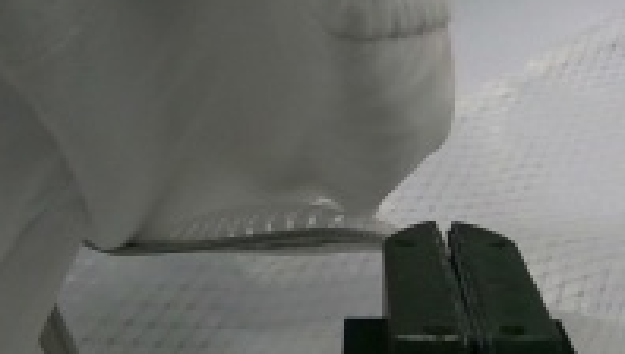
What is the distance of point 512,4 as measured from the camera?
1.183 feet

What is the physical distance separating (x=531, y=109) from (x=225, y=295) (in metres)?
0.159

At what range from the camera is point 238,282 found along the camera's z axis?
0.229 m

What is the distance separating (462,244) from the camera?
111 millimetres

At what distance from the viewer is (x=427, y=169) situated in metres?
0.268

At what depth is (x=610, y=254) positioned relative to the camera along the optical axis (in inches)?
9.08

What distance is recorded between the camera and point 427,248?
110 millimetres

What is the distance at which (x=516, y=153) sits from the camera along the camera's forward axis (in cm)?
27.7

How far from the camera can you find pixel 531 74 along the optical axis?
315 mm

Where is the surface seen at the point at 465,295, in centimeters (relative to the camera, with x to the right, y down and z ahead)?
(2.1, 1.6, 9.1)

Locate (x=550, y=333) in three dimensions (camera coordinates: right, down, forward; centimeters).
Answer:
(2.8, 1.8, 7.7)

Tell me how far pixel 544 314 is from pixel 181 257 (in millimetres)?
171

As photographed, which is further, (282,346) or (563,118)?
(563,118)

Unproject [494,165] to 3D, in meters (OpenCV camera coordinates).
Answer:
(0.073, -0.004, 0.271)

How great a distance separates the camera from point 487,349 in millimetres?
77

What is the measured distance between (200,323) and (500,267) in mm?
140

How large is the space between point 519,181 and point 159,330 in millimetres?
145

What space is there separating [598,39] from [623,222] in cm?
12.4

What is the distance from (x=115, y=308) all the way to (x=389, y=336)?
159 mm

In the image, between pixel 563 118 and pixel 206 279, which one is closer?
pixel 206 279
